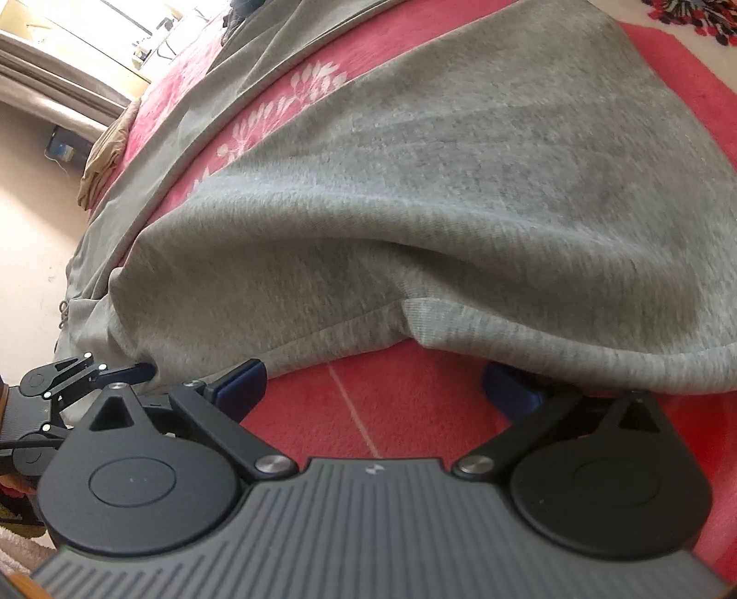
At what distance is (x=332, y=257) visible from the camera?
16.6 cm

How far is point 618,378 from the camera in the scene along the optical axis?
8.5 cm

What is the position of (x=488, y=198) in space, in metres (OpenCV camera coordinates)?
(0.048, -0.050, 0.136)

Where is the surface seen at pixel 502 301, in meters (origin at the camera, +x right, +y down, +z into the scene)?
(0.044, -0.005, 0.113)

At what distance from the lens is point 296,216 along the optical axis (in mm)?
155

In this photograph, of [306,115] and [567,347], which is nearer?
[567,347]

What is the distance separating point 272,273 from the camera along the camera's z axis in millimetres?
181

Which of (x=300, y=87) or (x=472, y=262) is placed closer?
(x=472, y=262)

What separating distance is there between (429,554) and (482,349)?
75 millimetres

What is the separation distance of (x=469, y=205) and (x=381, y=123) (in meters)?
0.079

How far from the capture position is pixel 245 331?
0.634 ft

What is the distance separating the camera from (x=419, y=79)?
163mm

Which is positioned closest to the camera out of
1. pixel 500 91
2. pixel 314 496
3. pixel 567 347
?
pixel 314 496

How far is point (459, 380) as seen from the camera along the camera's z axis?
144 millimetres

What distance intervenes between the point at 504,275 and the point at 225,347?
165mm

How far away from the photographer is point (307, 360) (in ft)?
0.578

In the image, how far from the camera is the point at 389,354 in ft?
0.526

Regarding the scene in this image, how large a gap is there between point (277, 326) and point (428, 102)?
149 millimetres

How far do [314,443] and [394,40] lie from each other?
0.900 ft

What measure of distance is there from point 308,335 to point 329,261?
40 mm

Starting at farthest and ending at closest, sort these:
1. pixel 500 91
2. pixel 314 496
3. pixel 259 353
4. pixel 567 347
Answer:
pixel 259 353 > pixel 500 91 > pixel 567 347 > pixel 314 496

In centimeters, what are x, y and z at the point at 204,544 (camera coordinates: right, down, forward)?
(-2.5, 3.4, 3.8)

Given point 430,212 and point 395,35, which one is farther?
point 395,35
